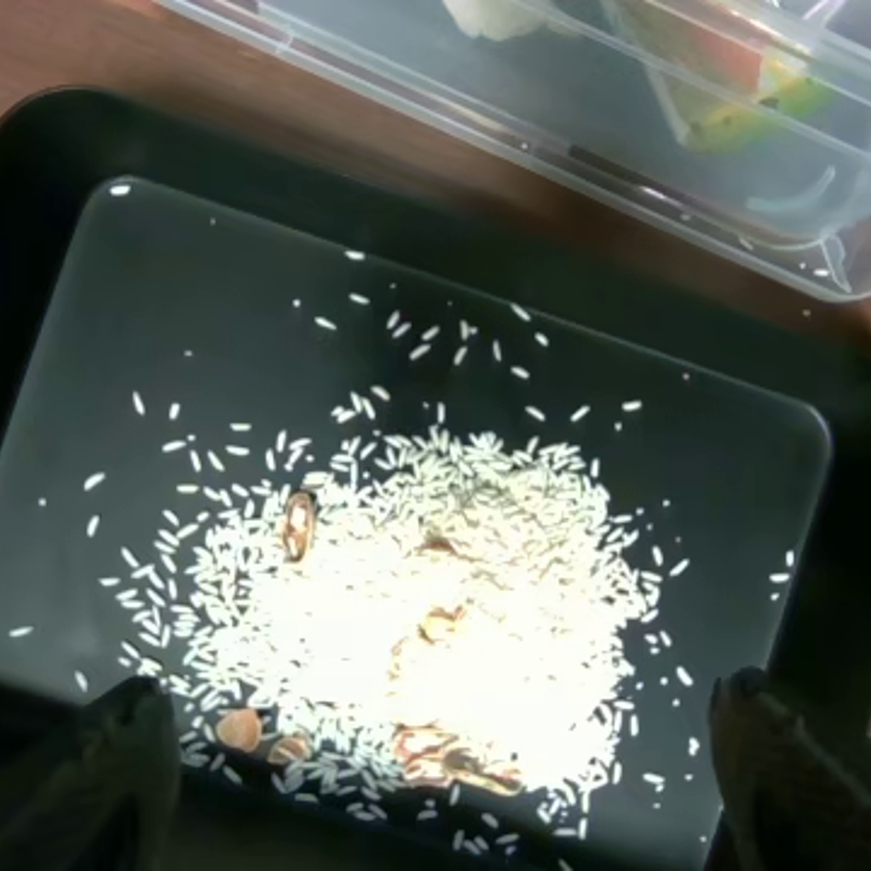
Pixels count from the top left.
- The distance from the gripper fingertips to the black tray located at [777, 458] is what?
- roughly 7.6 in
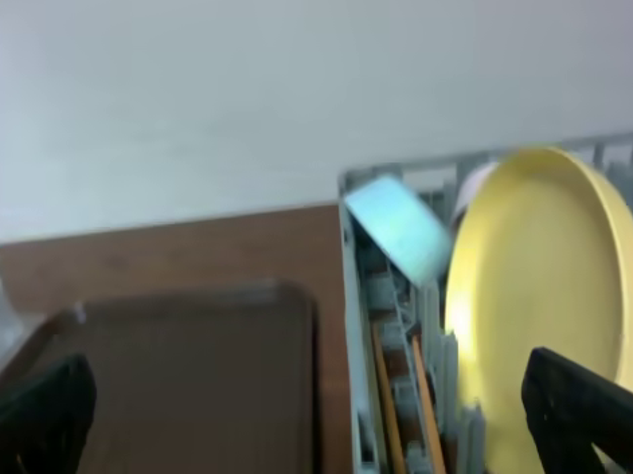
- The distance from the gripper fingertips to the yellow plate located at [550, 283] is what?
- roughly 8.3 in
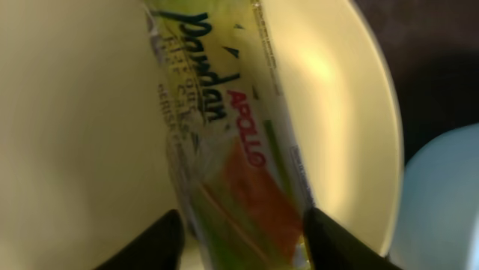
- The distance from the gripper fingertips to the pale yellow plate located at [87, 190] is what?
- roughly 2.4 in
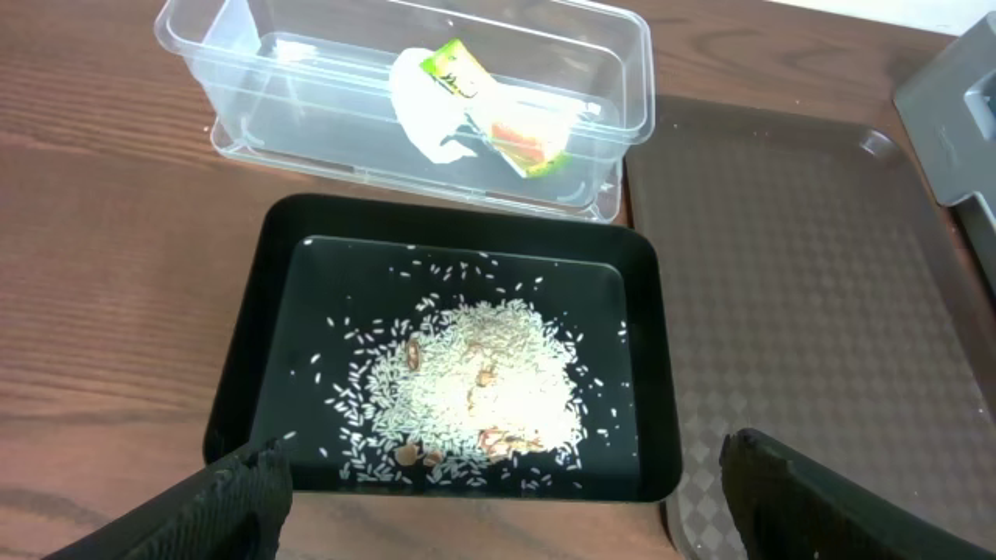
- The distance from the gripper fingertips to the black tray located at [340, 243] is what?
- roughly 12.0 in
